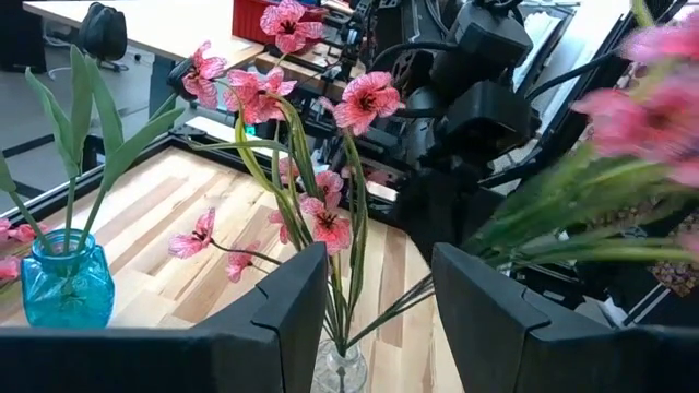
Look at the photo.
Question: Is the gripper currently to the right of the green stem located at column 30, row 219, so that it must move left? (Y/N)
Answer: Y

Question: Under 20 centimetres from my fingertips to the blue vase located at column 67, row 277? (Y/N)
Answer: N

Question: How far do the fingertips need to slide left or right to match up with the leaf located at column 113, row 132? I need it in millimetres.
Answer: 228 millimetres to the left

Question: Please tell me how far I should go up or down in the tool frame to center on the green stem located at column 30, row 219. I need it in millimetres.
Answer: 65 millimetres down

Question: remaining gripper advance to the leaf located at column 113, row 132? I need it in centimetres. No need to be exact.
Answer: Roughly 22 centimetres

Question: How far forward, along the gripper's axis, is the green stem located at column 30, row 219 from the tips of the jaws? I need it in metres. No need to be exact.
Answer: Roughly 0.18 metres

